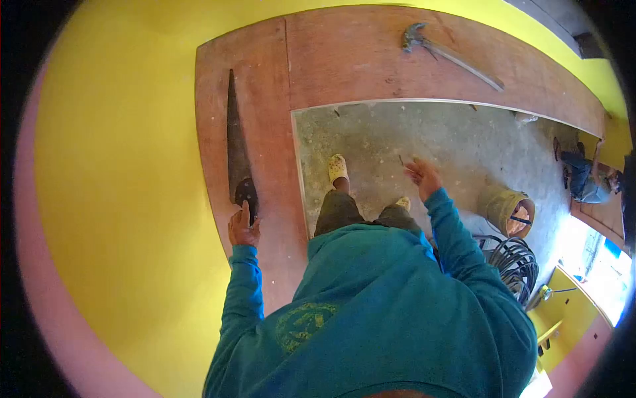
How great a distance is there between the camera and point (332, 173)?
121.9cm

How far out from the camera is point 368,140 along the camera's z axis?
1195mm

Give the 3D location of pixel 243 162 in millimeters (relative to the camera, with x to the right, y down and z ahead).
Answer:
(-222, -103, 526)

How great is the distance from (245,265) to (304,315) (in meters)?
0.29

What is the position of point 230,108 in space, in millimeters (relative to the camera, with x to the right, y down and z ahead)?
(-262, -255, 488)

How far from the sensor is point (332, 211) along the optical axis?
0.64 metres

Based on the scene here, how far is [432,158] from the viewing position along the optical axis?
3.751ft

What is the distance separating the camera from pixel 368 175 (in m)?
1.24

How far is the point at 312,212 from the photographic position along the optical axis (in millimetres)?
1337

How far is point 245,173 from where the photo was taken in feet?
1.74

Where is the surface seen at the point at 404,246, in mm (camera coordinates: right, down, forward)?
(154, 89, 362)

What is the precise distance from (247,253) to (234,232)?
65 millimetres

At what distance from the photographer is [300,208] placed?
21.97 inches

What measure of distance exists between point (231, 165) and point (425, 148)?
1.10 m

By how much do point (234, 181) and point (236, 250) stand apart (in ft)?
0.63

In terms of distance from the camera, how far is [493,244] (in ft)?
3.75

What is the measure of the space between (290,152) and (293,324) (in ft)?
1.35
